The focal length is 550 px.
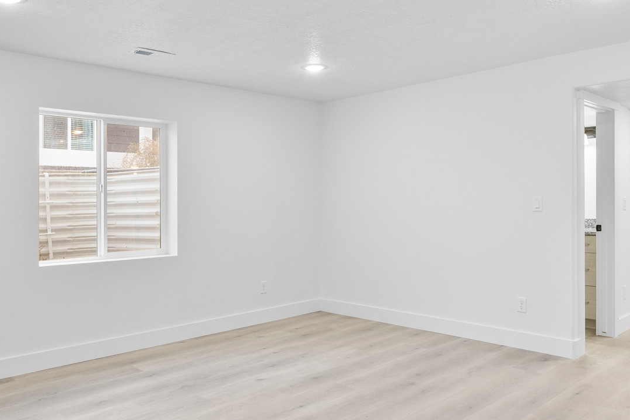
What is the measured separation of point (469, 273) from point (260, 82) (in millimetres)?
2620

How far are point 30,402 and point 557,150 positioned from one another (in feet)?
13.9

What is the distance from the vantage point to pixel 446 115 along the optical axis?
17.1 ft

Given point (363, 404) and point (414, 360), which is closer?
point (363, 404)

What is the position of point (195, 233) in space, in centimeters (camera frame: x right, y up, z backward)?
(-113, -22, -517)

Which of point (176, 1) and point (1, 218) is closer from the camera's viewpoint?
point (176, 1)

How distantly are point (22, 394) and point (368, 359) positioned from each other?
251 cm

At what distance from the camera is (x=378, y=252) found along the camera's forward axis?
581 cm

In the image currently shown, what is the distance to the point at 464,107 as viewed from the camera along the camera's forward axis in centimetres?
507

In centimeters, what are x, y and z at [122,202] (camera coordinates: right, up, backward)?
(-169, 6, -479)

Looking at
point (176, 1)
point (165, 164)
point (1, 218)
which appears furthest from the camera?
point (165, 164)

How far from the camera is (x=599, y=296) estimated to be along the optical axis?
5268 millimetres

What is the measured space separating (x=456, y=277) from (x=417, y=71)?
1898mm

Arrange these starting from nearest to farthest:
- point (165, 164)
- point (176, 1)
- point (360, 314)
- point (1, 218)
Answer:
point (176, 1), point (1, 218), point (165, 164), point (360, 314)

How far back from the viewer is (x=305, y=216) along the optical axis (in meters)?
6.21

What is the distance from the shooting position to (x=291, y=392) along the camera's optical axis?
3643mm

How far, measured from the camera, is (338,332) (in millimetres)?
5296

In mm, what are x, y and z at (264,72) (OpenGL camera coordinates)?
(-447, 1196, -4829)

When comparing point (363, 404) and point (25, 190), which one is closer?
point (363, 404)

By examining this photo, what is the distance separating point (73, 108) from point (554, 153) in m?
3.85

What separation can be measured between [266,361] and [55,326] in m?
1.66

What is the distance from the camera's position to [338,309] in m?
6.19

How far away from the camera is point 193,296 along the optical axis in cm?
514
